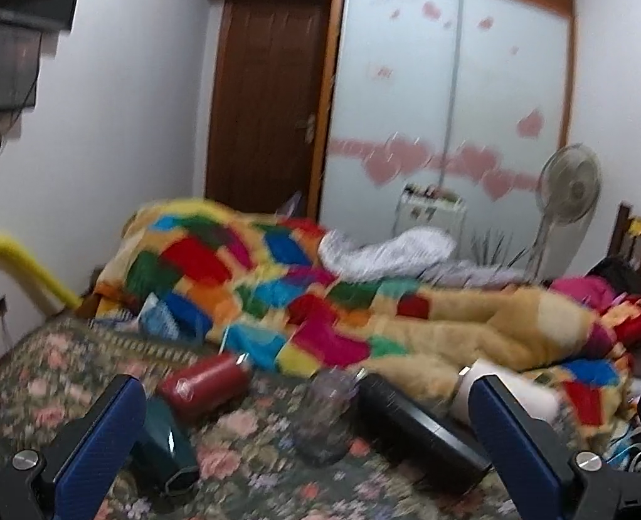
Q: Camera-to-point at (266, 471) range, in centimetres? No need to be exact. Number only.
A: 37
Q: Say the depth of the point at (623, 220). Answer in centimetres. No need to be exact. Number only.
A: 136
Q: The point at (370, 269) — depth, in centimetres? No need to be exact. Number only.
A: 109
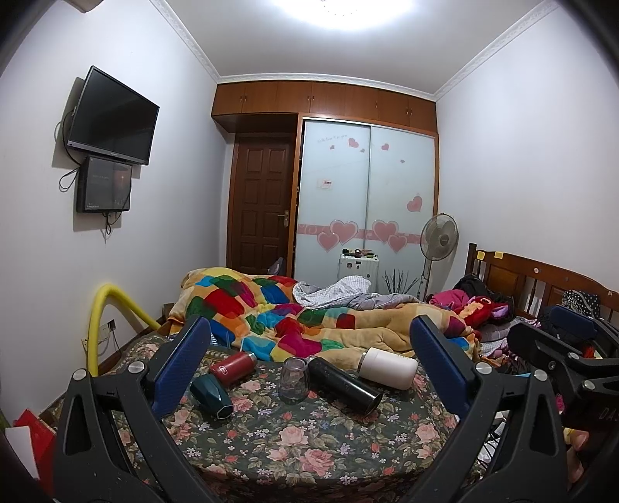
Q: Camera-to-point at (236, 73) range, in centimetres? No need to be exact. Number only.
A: 208
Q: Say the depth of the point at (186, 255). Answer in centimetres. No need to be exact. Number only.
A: 213
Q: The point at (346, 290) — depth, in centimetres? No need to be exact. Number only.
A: 125
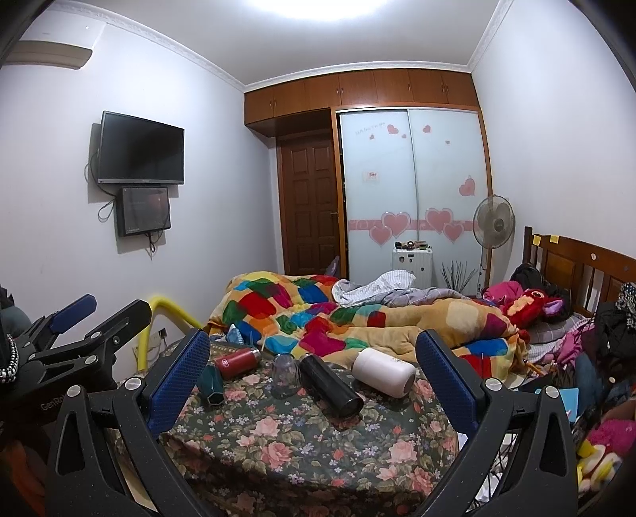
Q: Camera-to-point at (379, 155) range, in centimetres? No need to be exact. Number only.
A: 215
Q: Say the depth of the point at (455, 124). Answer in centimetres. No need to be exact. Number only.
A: 182
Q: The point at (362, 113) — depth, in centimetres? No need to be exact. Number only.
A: 210
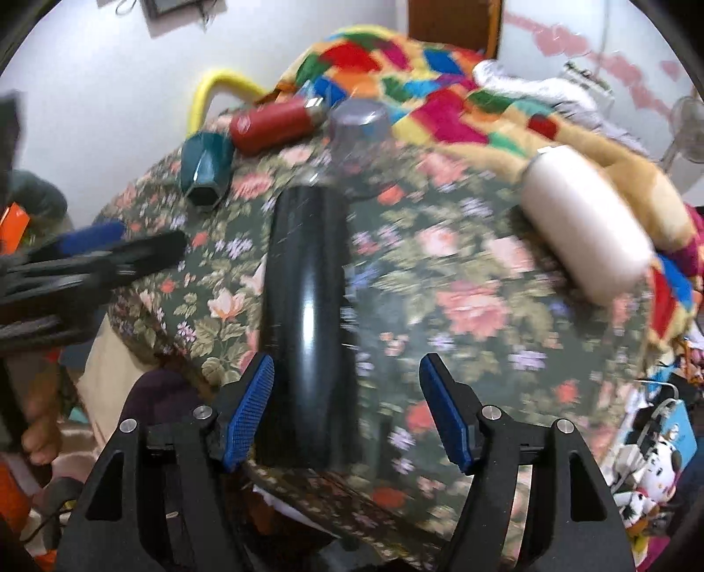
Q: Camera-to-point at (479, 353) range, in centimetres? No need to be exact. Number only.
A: 18
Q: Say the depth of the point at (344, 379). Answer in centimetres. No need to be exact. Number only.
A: 14
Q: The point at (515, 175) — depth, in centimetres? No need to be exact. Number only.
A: 37
